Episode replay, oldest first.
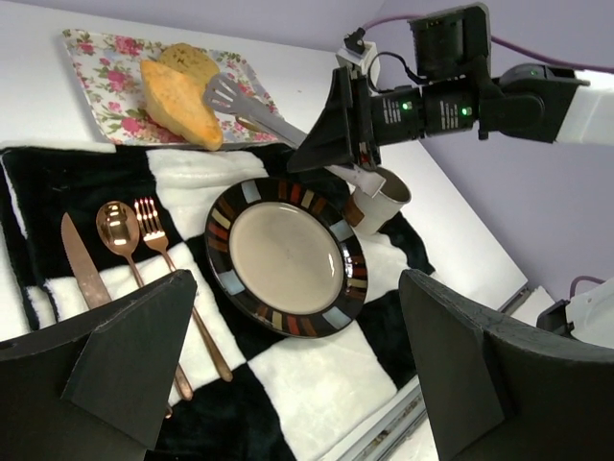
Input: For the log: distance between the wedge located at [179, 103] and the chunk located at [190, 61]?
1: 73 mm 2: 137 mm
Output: 2
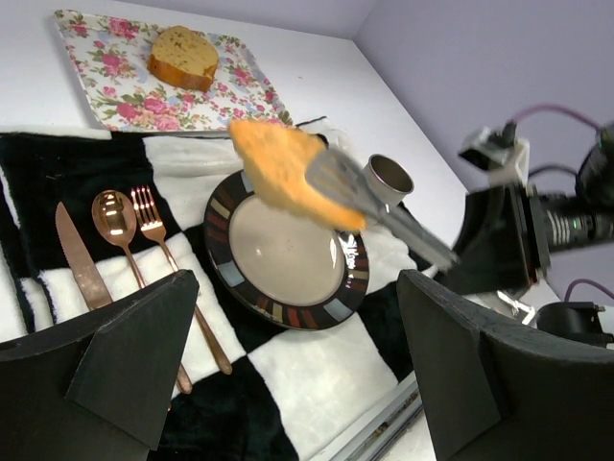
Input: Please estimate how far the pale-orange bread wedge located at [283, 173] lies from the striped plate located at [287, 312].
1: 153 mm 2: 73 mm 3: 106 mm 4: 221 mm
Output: 1
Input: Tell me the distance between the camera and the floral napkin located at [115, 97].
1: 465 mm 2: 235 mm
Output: 1
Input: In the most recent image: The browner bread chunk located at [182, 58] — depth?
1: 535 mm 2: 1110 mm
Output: 1
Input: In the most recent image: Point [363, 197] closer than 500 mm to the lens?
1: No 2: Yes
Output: 2
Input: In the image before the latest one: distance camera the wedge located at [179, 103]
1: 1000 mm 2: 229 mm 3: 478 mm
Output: 3
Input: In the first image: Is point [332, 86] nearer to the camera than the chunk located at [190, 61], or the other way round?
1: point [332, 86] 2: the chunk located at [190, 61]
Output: 1
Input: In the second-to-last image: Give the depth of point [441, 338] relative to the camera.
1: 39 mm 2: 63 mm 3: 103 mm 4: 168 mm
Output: 3
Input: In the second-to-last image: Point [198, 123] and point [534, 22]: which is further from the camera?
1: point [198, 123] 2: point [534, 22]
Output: 2
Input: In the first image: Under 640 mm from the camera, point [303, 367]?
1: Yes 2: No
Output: 1
